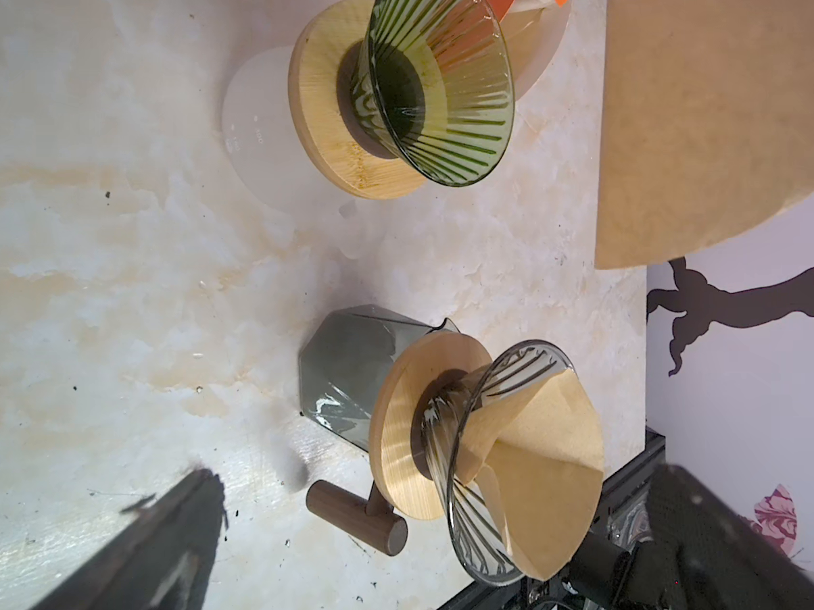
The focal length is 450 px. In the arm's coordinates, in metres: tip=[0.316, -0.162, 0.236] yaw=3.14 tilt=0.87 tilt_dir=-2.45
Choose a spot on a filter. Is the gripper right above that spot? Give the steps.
Filter: pixel (759, 100)
Spot straight below the gripper: (160, 350)
Error right in the image: about 0.102 m
Error up in the image: about 0.092 m
Image right, in the arm's axes = (cos(yaw), sin(yaw)) = (cos(3.14), sin(3.14)) = (-1.000, 0.002)
Image up, in the arm's axes = (-sin(yaw), cos(yaw)) = (-0.002, -1.000)
Move = error right * image right + error up * image up = 0.102 * (-1.000, 0.002) + 0.092 * (-0.002, -1.000) = (-0.102, -0.092) m
Target = tip + move = (0.316, -0.162) + (-0.102, -0.092) = (0.214, -0.254) m
Length of the move = sqrt((-0.102)^2 + (-0.092)^2) = 0.137 m
Lined up (within 0.02 m)? 0.137 >= 0.02, so no
